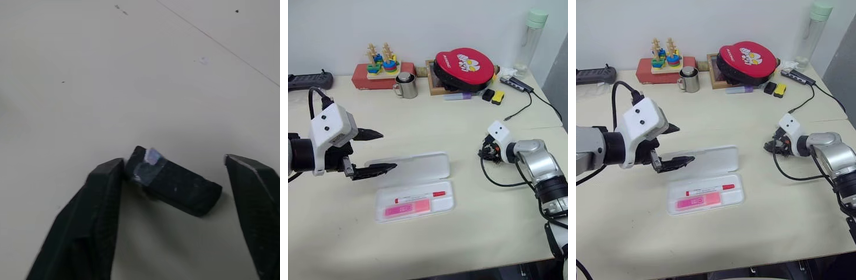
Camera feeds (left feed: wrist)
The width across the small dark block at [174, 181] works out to 1.6 centimeters.
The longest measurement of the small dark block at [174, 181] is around 3.8 centimeters.
